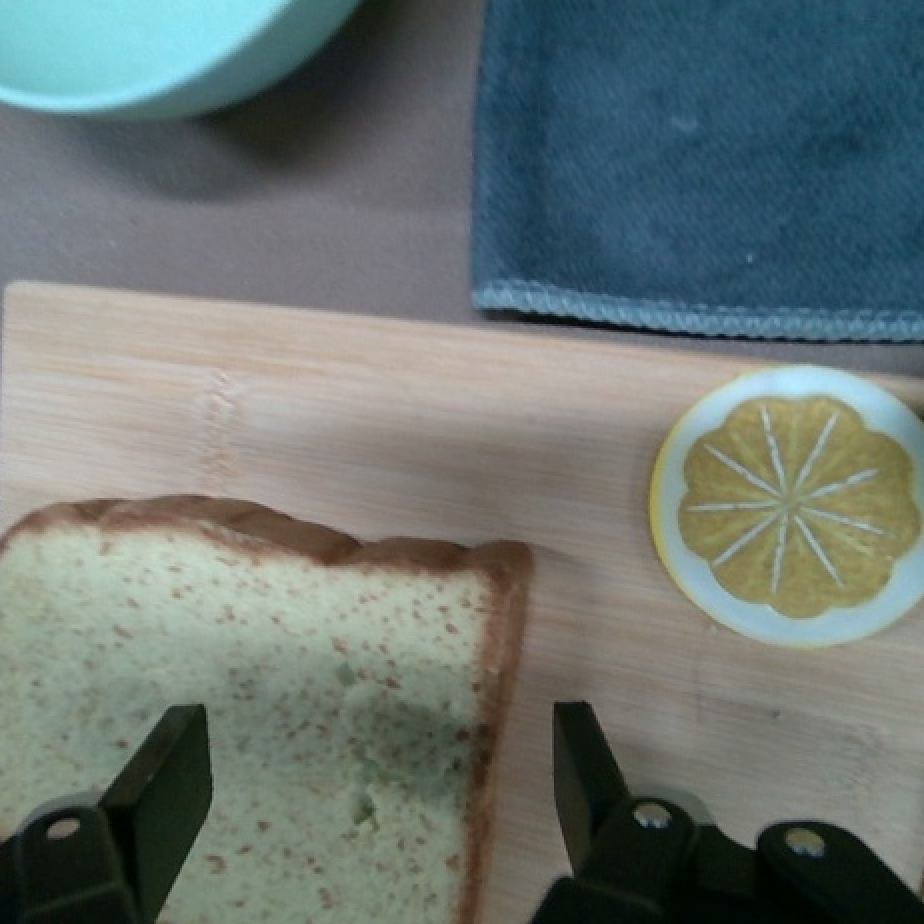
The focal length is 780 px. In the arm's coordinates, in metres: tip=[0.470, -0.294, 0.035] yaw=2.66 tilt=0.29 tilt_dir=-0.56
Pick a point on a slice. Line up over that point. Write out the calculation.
Slice: pixel (351, 665)
Going straight down, the gripper lands at: (394, 712)
Error right in the picture: about -0.010 m
Error up in the picture: about 0.009 m
Picture right, in the arm's axes = (cos(yaw), sin(yaw)) = (cos(2.66), sin(2.66)) = (-0.886, 0.463)
Picture up, in the arm's axes = (-sin(yaw), cos(yaw)) = (-0.463, -0.886)
Move = error right * picture right + error up * picture up = -0.010 * (-0.886, 0.463) + 0.009 * (-0.463, -0.886) = (0.005, -0.013) m
Goal = tip + move = (0.470, -0.294) + (0.005, -0.013) = (0.475, -0.307) m
Length of the move = sqrt(0.005^2 + (-0.013)^2) = 0.014 m
Lined up already (within 0.02 m)? 0.014 < 0.02, so yes
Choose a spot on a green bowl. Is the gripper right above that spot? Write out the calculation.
Green bowl: pixel (61, 39)
Going straight down, the gripper lands at: (394, 712)
Error right in the picture: about -0.084 m
Error up in the picture: about 0.156 m
Picture right, in the arm's axes = (cos(yaw), sin(yaw)) = (cos(2.66), sin(2.66)) = (-0.886, 0.463)
Picture up, in the arm's axes = (-sin(yaw), cos(yaw)) = (-0.463, -0.886)
Move = error right * picture right + error up * picture up = -0.084 * (-0.886, 0.463) + 0.156 * (-0.463, -0.886) = (0.002, -0.177) m
Goal = tip + move = (0.470, -0.294) + (0.002, -0.177) = (0.472, -0.471) m
Length of the move = sqrt(0.002^2 + (-0.177)^2) = 0.177 m
Lined up (within 0.02 m)? 0.177 >= 0.02, so no
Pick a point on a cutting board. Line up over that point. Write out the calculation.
Cutting board: pixel (369, 425)
Going straight down, the gripper lands at: (394, 712)
Error right in the picture: about -0.011 m
Error up in the picture: about 0.063 m
Picture right, in the arm's axes = (cos(yaw), sin(yaw)) = (cos(2.66), sin(2.66)) = (-0.886, 0.463)
Picture up, in the arm's axes = (-sin(yaw), cos(yaw)) = (-0.463, -0.886)
Move = error right * picture right + error up * picture up = -0.011 * (-0.886, 0.463) + 0.063 * (-0.463, -0.886) = (-0.019, -0.061) m
Goal = tip + move = (0.470, -0.294) + (-0.019, -0.061) = (0.451, -0.355) m
Length of the move = sqrt((-0.019)^2 + (-0.061)^2) = 0.064 m
Lined up already (within 0.02 m)? 0.064 >= 0.02, so no
